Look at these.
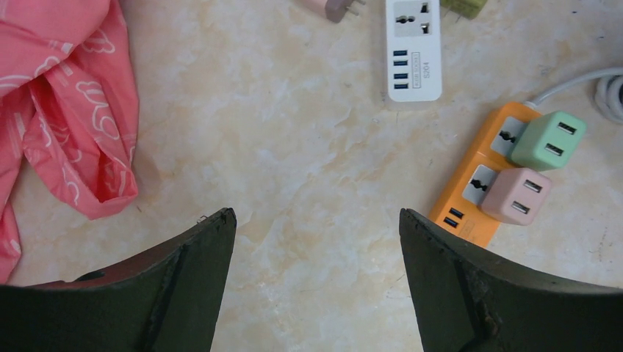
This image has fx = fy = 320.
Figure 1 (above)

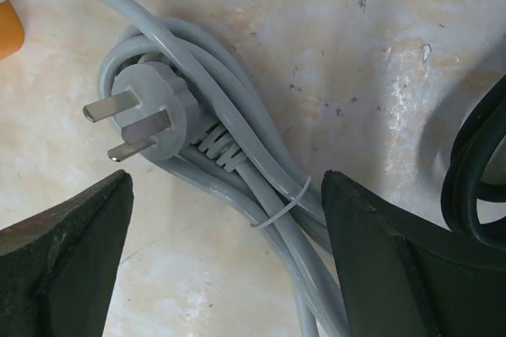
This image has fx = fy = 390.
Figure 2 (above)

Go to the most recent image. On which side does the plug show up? Left.
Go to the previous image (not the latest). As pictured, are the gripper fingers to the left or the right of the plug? Left.
